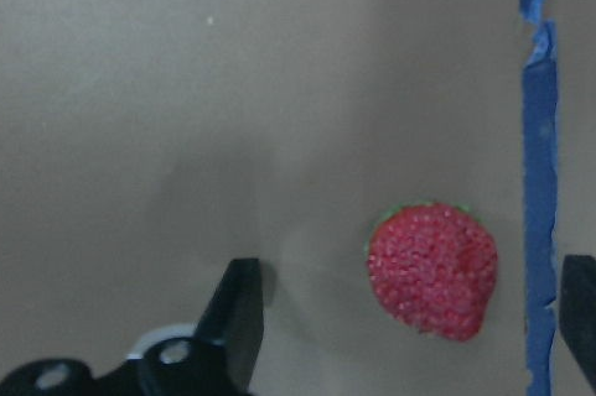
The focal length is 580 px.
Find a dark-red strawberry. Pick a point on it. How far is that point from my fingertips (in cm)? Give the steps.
Where the fingertips would meet: at (410, 280), depth ≈ 15.9 cm
Dark-red strawberry: at (431, 256), depth ≈ 14.0 cm
Ahead = object depth − fingertip depth = 14.0 − 15.9 = -1.9 cm
Right of the fingertips ≈ 0.4 cm
Down from the fingertips ≈ -1.0 cm
Total distance = √(ahead² + right² + down²) = √((-1.9)² + 0.4² + (-1.0)²) = 2.2 cm
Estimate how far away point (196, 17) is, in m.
0.123
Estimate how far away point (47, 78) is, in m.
0.121
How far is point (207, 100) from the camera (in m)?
0.129
